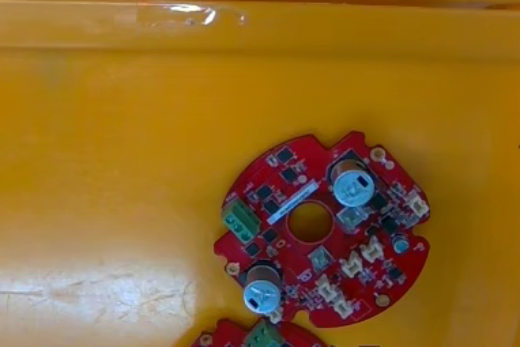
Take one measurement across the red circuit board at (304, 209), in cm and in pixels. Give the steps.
Physical size ≈ 9.0 cm
Opposite edges: (257, 159), (393, 303)
Apparent size = sqrt((393 - 257)^2 + (303 - 159)^2) = 198 px
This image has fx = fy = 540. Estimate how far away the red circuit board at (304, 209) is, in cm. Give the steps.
Depth = focal length * physical size / apparent size = 540 * 9.0 / 198 = 24.5 cm
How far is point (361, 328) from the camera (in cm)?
26.6
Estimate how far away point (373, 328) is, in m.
0.266
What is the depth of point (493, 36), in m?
0.153
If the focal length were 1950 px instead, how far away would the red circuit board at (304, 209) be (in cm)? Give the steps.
Depth = focal length * physical size / apparent size = 1950 * 9.0 / 198 = 88.6 cm
